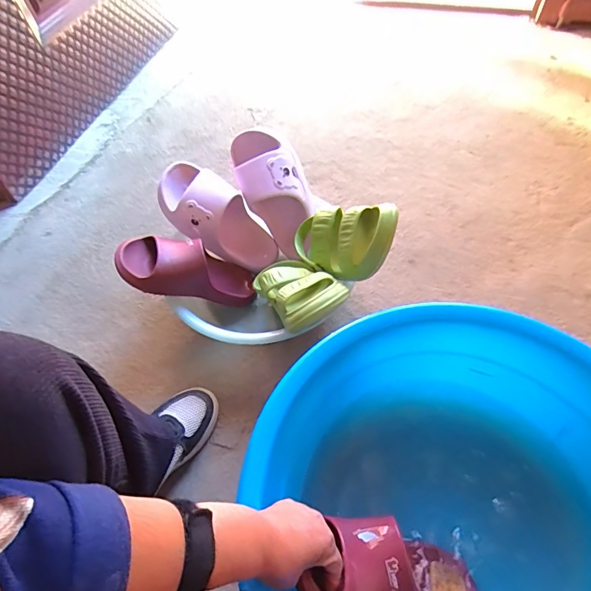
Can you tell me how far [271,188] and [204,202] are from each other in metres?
0.12

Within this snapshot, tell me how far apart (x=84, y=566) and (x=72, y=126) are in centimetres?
106.2

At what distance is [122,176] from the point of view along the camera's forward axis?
95.3 cm

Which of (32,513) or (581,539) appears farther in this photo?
(581,539)

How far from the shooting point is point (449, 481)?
20.64 inches

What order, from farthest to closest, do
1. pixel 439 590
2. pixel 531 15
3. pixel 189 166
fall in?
pixel 531 15 > pixel 189 166 > pixel 439 590

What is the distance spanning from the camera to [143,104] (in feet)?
3.72

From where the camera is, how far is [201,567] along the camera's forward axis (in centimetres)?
28.2

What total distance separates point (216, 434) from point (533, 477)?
43.7cm

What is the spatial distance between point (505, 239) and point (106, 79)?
43.23 inches

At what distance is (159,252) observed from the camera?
611 millimetres

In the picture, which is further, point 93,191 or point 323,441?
point 93,191

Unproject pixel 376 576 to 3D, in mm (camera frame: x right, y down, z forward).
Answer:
(82, 283, 408)

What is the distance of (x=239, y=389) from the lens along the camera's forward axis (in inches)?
25.74

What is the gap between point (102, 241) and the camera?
2.795 ft

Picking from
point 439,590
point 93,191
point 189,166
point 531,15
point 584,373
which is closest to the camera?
point 439,590

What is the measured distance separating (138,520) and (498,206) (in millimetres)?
846

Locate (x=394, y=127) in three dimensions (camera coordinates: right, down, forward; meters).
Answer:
(0.250, -0.423, 1.019)

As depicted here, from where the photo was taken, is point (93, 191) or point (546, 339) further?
point (93, 191)

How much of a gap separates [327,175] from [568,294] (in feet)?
1.75

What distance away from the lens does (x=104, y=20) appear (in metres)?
1.09

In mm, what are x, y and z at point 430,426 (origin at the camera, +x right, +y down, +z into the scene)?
(188, 182, 563)

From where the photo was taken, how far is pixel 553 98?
1.03 m
